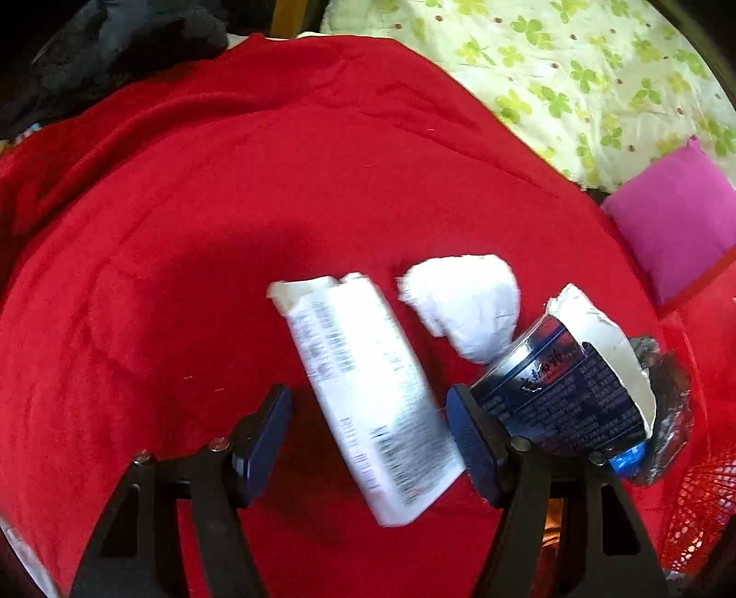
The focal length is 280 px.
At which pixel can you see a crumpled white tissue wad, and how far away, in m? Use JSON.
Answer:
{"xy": [465, 304], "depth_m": 0.131}

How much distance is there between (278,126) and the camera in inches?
9.03

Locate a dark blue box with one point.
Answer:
[561,391]

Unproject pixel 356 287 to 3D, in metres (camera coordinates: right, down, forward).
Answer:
(-0.005, -0.012, 0.121)

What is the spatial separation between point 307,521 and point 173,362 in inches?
3.64

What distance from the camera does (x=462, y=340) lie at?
0.13 metres

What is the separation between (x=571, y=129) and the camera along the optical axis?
1.547 ft

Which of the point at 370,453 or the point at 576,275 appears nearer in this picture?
the point at 370,453

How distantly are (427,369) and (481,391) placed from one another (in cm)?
3.9

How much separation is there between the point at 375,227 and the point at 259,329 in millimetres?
102

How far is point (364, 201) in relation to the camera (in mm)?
194

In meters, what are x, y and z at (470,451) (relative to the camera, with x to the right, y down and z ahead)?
(0.034, 0.045, 0.082)

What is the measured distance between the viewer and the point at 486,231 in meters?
0.21

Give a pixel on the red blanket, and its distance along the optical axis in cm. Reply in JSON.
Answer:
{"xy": [184, 230], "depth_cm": 14.4}

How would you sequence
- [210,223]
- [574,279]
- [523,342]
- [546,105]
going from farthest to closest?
[546,105], [574,279], [210,223], [523,342]

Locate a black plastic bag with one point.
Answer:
(667, 391)

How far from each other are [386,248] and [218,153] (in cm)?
17.1

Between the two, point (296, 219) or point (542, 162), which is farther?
point (542, 162)

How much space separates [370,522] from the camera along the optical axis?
0.10 metres

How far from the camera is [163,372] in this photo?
104 millimetres

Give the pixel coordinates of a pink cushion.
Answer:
[676, 230]

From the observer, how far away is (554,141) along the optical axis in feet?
1.60

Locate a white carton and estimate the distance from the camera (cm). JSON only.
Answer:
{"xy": [368, 387], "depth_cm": 10.5}
